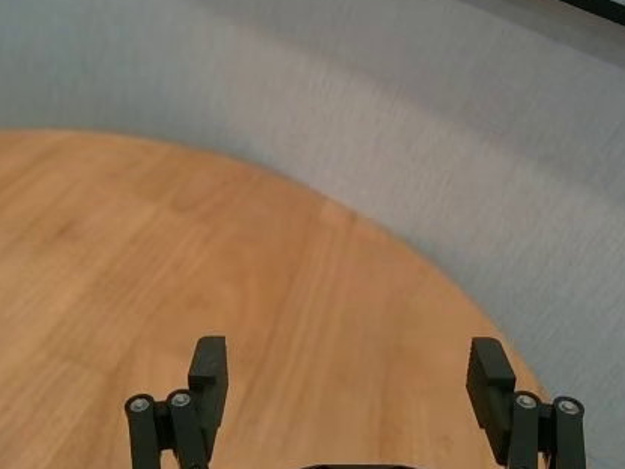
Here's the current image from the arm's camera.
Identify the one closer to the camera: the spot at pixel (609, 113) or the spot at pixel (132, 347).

spot at pixel (132, 347)

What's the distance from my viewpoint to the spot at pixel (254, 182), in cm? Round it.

55

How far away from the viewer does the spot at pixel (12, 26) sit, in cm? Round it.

66

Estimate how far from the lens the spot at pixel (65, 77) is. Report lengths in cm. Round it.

66

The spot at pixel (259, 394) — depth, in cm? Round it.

36

